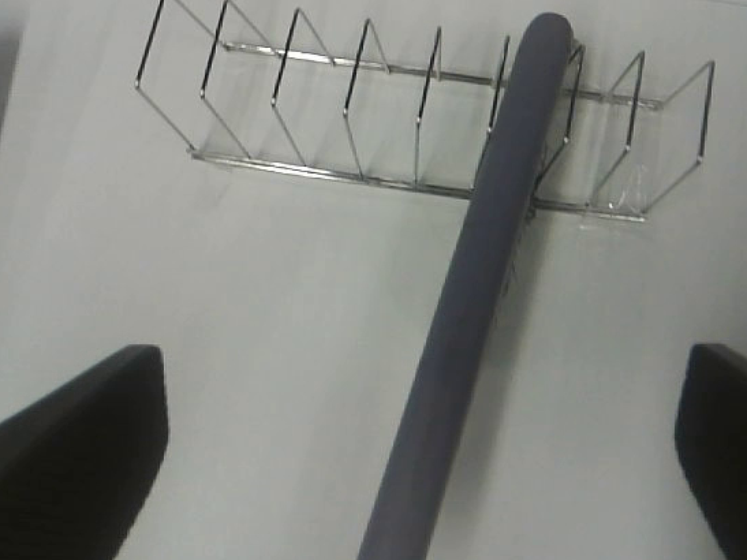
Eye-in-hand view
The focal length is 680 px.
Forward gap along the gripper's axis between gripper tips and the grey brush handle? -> 12.6cm
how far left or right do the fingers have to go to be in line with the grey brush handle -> Left: 0.6cm
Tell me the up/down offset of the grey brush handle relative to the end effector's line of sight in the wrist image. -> Down: 15.2cm
